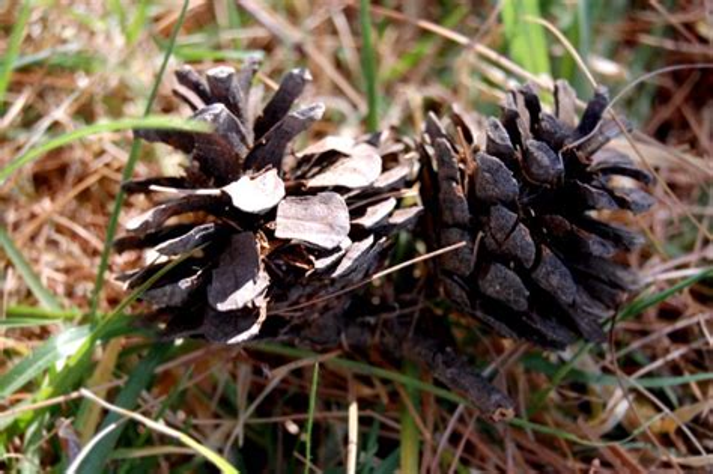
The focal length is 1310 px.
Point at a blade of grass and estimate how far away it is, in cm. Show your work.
Position in the image: (444, 395)
Opposite edges: (251, 346), (640, 434)
Apparent span = sqrt((640 - 251)^2 + (434 - 346)^2) = 399 px
Real span: about 7.6 cm
Distance from the camera = focal length * real span / apparent span = 1310 * 7.6 / 399 = 25.0 cm
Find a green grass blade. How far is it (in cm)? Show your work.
Position in the image: (39, 312)
Opposite edges: (5, 312), (80, 315)
Apparent span = sqrt((80 - 5)^2 + (315 - 312)^2) = 75 px
Real span: about 1.5 cm
Distance from the camera = focal length * real span / apparent span = 1310 * 1.5 / 75 = 26.2 cm
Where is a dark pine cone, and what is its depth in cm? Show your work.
Position in the image: (262, 212)
Opposite edges: (145, 300), (385, 134)
Apparent span = sqrt((385 - 145)^2 + (300 - 134)^2) = 292 px
Real span: about 5.1 cm
Distance from the camera = focal length * real span / apparent span = 1310 * 5.1 / 292 = 22.9 cm
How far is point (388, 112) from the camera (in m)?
0.30
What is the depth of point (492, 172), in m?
0.23
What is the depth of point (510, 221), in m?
0.23
